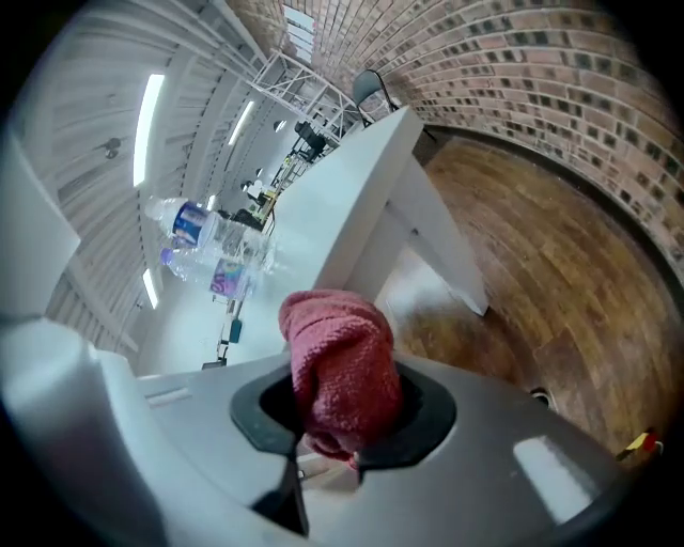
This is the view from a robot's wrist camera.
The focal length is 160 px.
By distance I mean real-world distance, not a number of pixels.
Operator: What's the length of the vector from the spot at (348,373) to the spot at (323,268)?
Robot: 3.0 in
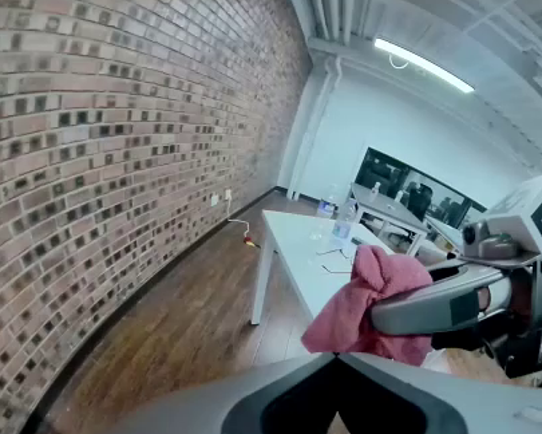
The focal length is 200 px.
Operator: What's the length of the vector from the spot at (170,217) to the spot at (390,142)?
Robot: 137.0 in
